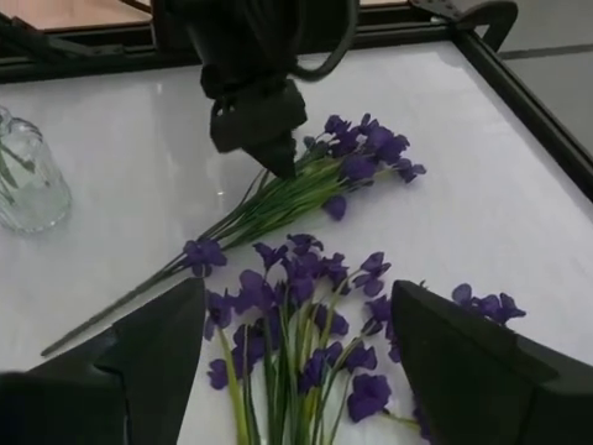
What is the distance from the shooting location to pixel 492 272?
35.2cm

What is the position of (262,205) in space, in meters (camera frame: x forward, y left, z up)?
(0.349, 0.030, 0.015)

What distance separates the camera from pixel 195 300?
87 mm

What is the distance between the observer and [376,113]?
0.453 metres

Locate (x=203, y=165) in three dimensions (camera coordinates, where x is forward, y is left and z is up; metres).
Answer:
(0.378, 0.090, 0.055)

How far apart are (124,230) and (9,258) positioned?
9.1cm

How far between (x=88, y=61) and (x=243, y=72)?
28.3 centimetres

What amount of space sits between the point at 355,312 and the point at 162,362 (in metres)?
0.251

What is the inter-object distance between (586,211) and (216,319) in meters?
0.368

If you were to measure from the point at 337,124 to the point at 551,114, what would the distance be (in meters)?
0.253

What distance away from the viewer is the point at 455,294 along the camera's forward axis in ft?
0.974

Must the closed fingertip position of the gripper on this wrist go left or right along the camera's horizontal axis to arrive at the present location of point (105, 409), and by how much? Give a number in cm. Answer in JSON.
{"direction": "left", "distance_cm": 2.6}

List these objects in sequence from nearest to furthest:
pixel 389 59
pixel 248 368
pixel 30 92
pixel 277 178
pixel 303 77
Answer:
1. pixel 303 77
2. pixel 248 368
3. pixel 277 178
4. pixel 30 92
5. pixel 389 59

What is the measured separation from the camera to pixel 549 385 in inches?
2.34

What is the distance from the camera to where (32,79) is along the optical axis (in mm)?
414

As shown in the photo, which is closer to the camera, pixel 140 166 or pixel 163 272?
pixel 163 272

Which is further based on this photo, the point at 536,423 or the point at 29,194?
the point at 29,194

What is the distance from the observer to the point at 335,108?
451 mm

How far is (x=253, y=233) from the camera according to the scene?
0.336 metres

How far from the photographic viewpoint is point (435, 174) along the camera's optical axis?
411mm

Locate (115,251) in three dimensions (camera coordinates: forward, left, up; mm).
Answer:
(314, 148, -24)

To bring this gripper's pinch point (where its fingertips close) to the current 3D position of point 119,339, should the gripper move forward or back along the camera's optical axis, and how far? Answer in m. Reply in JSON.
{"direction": "back", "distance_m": 0.045}

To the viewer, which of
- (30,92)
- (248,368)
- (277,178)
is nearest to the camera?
(248,368)

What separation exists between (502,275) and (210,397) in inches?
10.22

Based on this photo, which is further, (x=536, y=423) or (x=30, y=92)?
(x=30, y=92)

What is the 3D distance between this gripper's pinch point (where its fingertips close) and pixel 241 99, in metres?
0.146

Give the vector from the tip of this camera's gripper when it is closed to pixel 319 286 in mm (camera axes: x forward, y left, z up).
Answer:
(204, -16, -31)
